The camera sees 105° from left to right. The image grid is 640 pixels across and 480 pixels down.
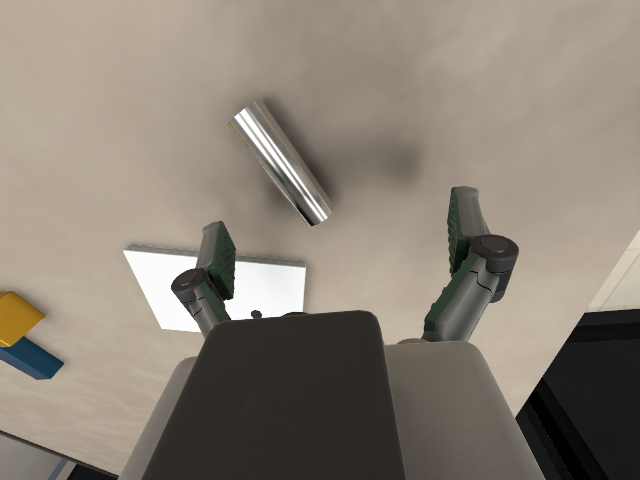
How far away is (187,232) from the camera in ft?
0.776

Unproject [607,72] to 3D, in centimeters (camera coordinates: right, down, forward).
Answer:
(17.4, -10.2, 15.0)

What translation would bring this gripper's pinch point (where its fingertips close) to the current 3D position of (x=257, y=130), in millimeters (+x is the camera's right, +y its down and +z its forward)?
(-47, -56, -4)

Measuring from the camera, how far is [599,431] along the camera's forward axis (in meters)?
1.039

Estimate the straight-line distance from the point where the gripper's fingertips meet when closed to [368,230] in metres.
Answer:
0.077

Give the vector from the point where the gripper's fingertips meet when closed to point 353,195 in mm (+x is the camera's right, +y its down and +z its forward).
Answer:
(20, -25, 48)

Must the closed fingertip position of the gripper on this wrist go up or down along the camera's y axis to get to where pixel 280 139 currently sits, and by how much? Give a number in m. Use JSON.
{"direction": "up", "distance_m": 0.053}

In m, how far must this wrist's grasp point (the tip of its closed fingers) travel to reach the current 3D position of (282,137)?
0.065

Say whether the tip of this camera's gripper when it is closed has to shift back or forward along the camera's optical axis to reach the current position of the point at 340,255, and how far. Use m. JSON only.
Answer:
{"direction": "forward", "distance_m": 0.087}

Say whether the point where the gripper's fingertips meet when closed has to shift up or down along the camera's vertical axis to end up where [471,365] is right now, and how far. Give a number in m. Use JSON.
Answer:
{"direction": "down", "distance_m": 0.038}

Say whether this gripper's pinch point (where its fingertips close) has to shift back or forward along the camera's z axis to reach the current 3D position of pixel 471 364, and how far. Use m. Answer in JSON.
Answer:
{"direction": "back", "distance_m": 0.106}

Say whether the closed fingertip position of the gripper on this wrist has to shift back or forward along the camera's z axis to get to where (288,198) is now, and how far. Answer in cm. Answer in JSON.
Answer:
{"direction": "forward", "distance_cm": 2.4}

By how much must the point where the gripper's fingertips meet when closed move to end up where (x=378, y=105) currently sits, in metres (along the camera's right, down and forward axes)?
(0.031, -0.078, 0.008)

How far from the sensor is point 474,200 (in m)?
0.125

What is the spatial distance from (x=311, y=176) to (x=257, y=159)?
1.54 inches

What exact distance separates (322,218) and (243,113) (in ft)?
0.283

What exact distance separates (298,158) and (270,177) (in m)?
0.024

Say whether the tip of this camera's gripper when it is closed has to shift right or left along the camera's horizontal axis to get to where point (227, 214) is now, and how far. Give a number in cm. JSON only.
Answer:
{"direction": "left", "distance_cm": 9.1}

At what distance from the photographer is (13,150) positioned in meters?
0.197

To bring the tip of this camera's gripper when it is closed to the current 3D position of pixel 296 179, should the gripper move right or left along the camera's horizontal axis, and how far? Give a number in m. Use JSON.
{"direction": "left", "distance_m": 0.024}
